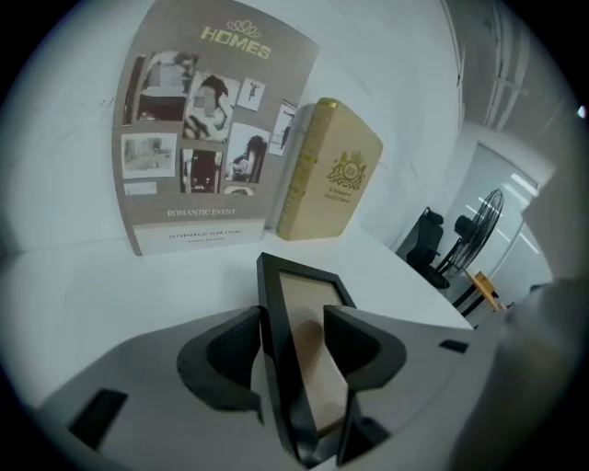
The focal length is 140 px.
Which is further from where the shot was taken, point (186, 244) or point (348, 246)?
point (348, 246)

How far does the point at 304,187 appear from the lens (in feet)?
0.626

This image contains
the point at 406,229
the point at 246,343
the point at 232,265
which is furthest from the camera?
the point at 406,229

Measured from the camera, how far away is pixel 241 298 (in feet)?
0.450

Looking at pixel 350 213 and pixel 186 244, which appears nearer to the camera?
pixel 186 244

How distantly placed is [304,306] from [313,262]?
0.108 meters

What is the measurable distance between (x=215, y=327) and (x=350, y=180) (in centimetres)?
26.2

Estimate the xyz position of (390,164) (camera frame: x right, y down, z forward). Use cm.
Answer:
(30.2, -22.6, 35.2)

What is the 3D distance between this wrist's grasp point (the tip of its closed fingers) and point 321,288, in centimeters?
3.7

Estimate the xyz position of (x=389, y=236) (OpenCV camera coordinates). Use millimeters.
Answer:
(708, 1, 906)

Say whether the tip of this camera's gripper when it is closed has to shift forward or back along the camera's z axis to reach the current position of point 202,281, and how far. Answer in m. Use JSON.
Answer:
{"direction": "forward", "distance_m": 0.023}

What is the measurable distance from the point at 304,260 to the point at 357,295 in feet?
0.331

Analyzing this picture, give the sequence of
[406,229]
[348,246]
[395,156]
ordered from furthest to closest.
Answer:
[406,229] → [395,156] → [348,246]

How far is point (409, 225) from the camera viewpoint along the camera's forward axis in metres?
1.297

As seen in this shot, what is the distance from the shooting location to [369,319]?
7.5cm

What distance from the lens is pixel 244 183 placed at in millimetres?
147

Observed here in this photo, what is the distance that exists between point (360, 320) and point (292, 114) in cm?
20.0

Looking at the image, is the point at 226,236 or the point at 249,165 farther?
the point at 226,236

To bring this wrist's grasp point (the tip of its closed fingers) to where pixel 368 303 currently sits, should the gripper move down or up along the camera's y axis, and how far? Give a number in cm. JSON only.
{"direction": "down", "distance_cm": 5.0}

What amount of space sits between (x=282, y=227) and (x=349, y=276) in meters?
0.143

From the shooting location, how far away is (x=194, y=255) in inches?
6.01

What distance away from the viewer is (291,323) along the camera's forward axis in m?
0.105

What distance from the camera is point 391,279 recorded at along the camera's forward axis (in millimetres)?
261

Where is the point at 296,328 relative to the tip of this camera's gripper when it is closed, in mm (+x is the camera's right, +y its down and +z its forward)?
(-5, 24, -6)

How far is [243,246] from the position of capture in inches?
7.73

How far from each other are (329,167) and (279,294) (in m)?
0.178

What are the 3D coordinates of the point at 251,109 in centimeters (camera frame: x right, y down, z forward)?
(-4.0, -12.1, 10.2)
